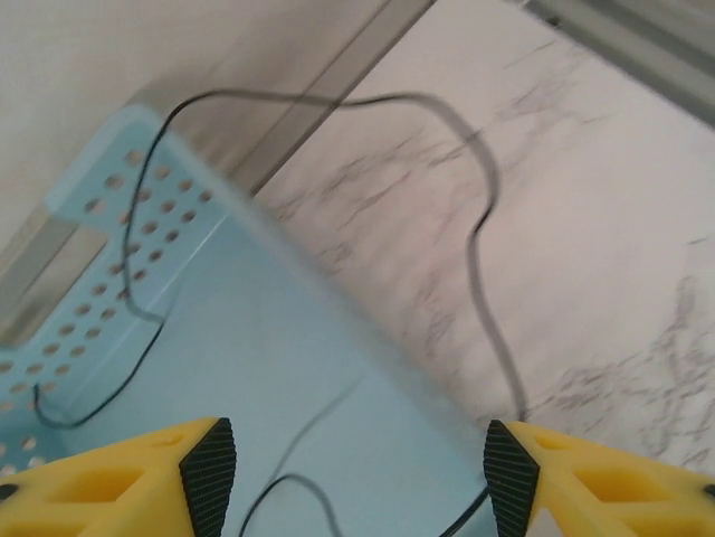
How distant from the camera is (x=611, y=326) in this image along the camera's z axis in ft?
0.597

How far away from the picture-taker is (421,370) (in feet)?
0.675

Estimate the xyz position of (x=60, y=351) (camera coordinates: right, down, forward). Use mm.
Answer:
(-160, 43, 236)

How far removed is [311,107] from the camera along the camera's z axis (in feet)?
0.850

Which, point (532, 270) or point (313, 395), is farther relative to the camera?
point (313, 395)

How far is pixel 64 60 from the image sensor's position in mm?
178

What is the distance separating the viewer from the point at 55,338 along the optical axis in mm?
229

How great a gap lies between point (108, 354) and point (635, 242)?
280mm

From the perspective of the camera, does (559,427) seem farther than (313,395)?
No

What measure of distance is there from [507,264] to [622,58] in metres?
0.113

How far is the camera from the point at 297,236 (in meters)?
0.241

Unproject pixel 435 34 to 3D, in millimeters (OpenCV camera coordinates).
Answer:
(42, -129, 237)

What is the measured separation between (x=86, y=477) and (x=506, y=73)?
0.757 ft

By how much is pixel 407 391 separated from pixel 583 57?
18.1 centimetres

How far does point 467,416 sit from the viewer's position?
0.641 ft

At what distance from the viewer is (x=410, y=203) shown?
22.3cm

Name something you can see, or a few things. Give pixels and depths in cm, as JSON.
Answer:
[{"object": "blue basket", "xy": [102, 214], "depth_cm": 20.5}]
